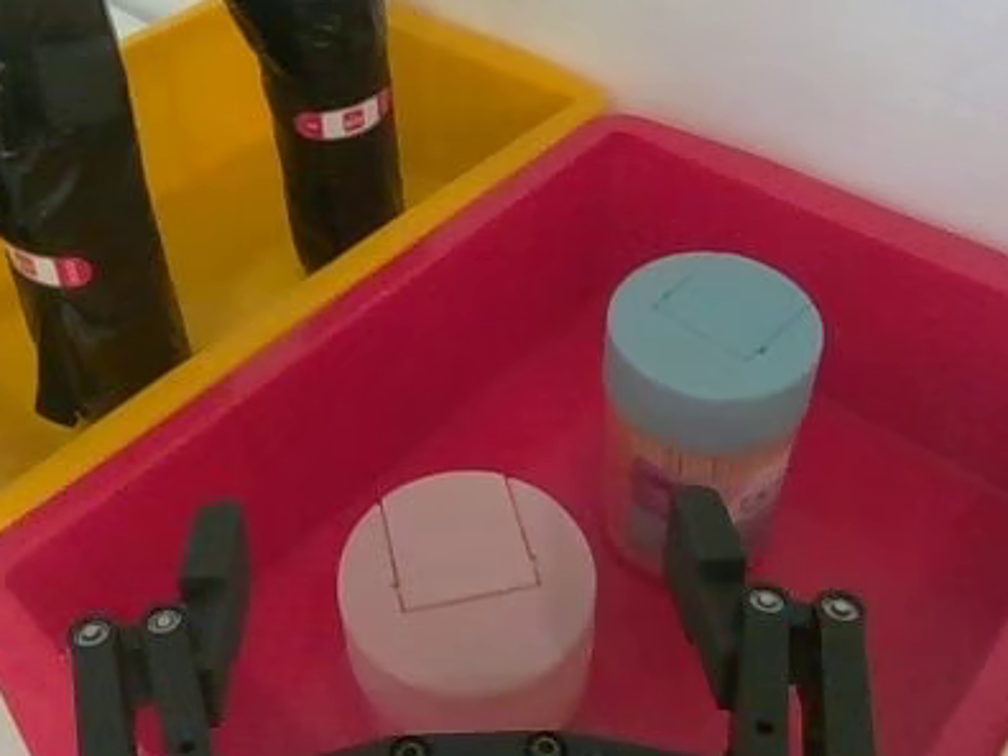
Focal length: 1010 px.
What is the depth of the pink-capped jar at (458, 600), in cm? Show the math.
Actual size ~ 4.7 cm
Edges: (338, 600), (595, 600)
Apparent size = 595 - 338 = 257 px
Depth = focal length * actual size / apparent size = 1010 * 4.7 / 257 = 18.5 cm
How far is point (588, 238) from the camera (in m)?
0.33
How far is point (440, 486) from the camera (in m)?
0.21
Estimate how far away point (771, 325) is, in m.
0.23
